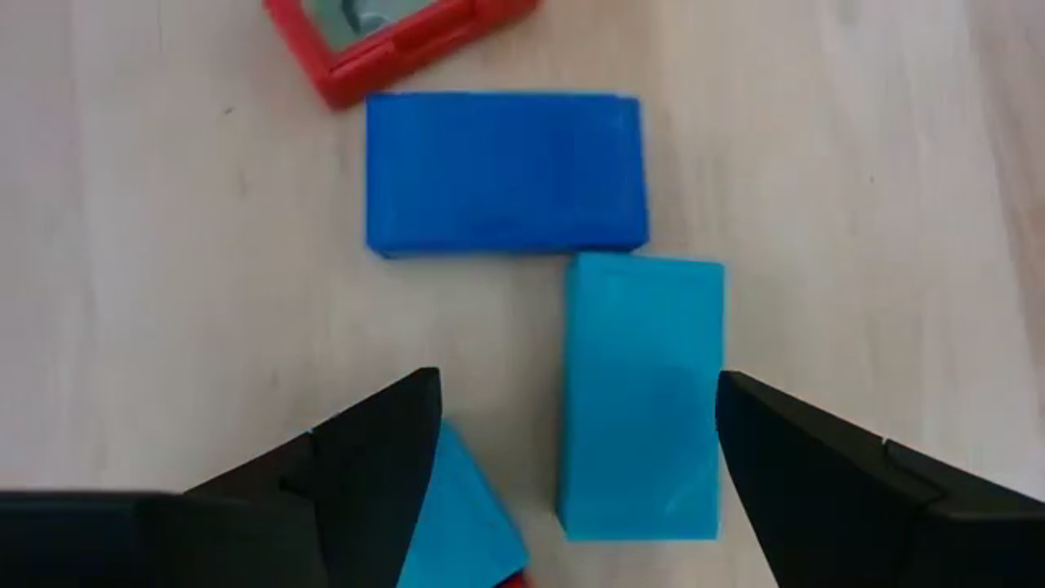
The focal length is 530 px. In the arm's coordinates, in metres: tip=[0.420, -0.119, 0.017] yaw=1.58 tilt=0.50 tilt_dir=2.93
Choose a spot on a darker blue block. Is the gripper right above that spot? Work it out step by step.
Darker blue block: at (503, 170)
Spot straight below the gripper: (570, 390)
Gap right in the picture ≈ -0.015 m
Gap up in the picture ≈ 0.048 m
Picture right, in the arm's axes = (cos(yaw), sin(yaw)) = (cos(1.58), sin(1.58)) = (-0.009, 1.000)
Picture up, in the arm's axes = (-sin(yaw), cos(yaw)) = (-1.000, -0.009)
Move = gap right × picture right + gap up × picture up = -0.015 × (-0.009, 1.000) + 0.048 × (-1.000, -0.009) = (-0.048, -0.015) m
Goal = tip + move = (0.420, -0.119) + (-0.048, -0.015) = (0.372, -0.134) m
Length of the move = √((-0.048)² + (-0.015)²) = 0.050 m
Lined up (within 0.02 m)? 0.050 ≥ 0.02, so no
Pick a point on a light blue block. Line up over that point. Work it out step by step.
Light blue block: at (640, 392)
Spot straight below the gripper: (570, 390)
Gap right in the picture ≈ 0.016 m
Gap up in the picture ≈ -0.001 m
Picture right, in the arm's axes = (cos(yaw), sin(yaw)) = (cos(1.58), sin(1.58)) = (-0.009, 1.000)
Picture up, in the arm's axes = (-sin(yaw), cos(yaw)) = (-1.000, -0.009)
Move = gap right × picture right + gap up × picture up = 0.016 × (-0.009, 1.000) + (-0.001) × (-1.000, -0.009) = (0.001, 0.016) m
Goal = tip + move = (0.420, -0.119) + (0.001, 0.016) = (0.421, -0.103) m
Length of the move = √(0.001² + 0.016²) = 0.016 m
Lined up before the move (within 0.02 m)? 0.016 < 0.02, so yes
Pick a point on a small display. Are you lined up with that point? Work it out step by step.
Small display: at (394, 41)
Spot straight below the gripper: (570, 390)
Gap right in the picture ≈ -0.039 m
Gap up in the picture ≈ 0.078 m
Picture right, in the arm's axes = (cos(yaw), sin(yaw)) = (cos(1.58), sin(1.58)) = (-0.009, 1.000)
Picture up, in the arm's axes = (-sin(yaw), cos(yaw)) = (-1.000, -0.009)
Move = gap right × picture right + gap up × picture up = -0.039 × (-0.009, 1.000) + 0.078 × (-1.000, -0.009) = (-0.078, -0.040) m
Goal = tip + move = (0.420, -0.119) + (-0.078, -0.040) = (0.342, -0.159) m
Length of the move = √((-0.078)² + (-0.040)²) = 0.088 m
Lined up (within 0.02 m)? 0.088 ≥ 0.02, so no
